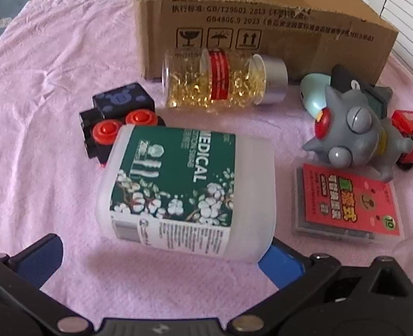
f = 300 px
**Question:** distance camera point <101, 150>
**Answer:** 6.5 in

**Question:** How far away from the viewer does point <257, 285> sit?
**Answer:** 6.0 in

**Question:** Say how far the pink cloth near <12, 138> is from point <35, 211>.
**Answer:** 2.9 in

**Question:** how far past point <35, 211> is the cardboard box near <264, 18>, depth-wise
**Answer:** 2.0 in

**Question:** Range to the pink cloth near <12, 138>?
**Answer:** 7.5 in

